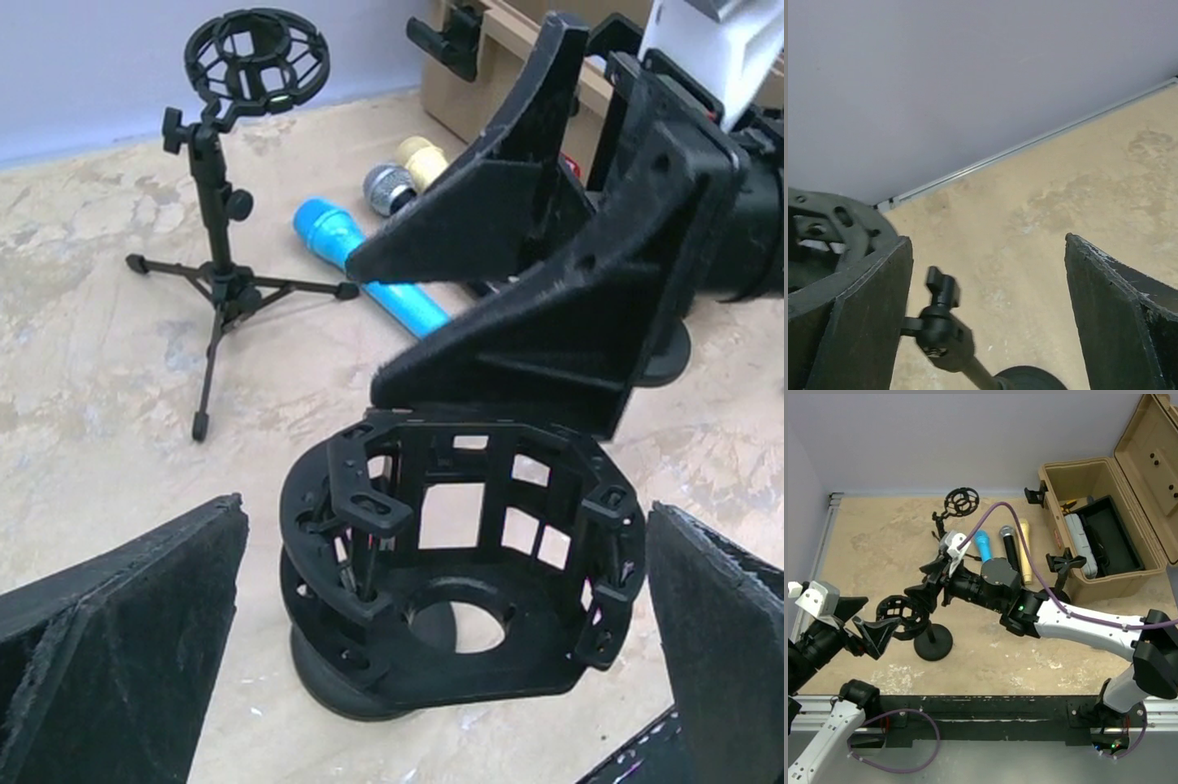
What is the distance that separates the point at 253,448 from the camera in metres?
0.555

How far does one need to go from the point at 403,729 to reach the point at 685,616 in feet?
1.249

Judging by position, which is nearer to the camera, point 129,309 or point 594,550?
point 594,550

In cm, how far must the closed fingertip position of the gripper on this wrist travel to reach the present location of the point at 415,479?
6.6

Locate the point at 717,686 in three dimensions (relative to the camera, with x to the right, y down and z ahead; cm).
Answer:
(4.7, 4.3, 9.6)

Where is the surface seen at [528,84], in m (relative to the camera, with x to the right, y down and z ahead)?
(0.048, -0.107, 0.240)

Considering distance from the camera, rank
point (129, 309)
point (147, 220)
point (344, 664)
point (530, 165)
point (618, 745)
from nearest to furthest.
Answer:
point (344, 664)
point (530, 165)
point (618, 745)
point (129, 309)
point (147, 220)

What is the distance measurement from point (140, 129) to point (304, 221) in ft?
0.789

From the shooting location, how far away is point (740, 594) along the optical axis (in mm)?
88

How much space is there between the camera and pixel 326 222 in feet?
2.133

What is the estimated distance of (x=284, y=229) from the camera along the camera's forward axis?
0.697 metres

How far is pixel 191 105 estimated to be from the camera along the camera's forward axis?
0.776 metres

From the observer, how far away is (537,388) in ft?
0.709

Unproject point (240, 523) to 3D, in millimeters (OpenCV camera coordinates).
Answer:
(-30, 27, 148)

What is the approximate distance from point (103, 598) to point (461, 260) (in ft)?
0.655

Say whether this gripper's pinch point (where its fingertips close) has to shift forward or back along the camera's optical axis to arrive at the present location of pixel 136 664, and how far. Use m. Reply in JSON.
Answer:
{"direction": "back", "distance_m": 0.044}

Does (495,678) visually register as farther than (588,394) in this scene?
No

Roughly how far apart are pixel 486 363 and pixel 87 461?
412mm

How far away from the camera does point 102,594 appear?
0.096 meters

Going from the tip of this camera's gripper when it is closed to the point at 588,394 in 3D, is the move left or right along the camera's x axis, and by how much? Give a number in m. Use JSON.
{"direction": "right", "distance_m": 0.050}

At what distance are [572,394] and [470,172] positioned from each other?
0.090 metres

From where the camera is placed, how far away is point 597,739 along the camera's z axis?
44.7 centimetres

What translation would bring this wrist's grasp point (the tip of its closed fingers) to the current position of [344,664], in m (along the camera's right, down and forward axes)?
(-0.023, 0.039, 0.022)

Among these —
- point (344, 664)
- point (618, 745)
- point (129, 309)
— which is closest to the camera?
point (344, 664)

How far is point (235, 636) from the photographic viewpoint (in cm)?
47.3

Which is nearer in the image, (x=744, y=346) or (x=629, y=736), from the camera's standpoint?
(x=629, y=736)

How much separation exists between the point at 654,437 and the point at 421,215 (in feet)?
1.341
